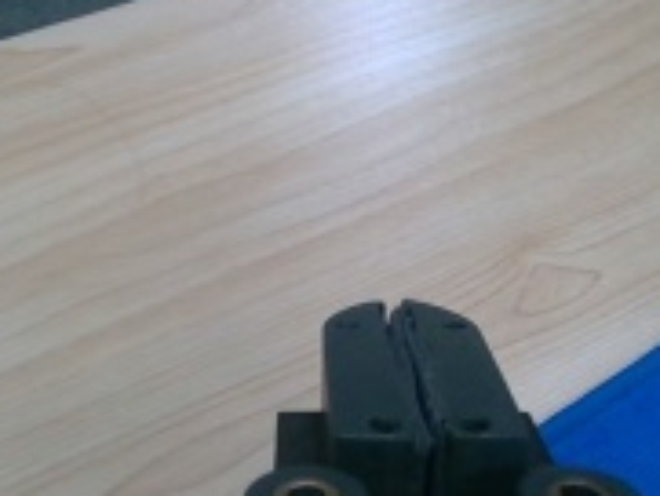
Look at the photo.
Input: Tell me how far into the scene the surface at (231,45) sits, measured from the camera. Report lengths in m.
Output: around 0.299m
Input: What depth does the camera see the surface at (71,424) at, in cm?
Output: around 19.9cm
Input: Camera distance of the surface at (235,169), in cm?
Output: around 26.0cm
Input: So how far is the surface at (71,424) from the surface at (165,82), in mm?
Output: around 134mm
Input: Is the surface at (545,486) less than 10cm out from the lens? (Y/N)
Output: Y
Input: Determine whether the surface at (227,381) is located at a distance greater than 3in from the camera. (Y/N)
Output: Y
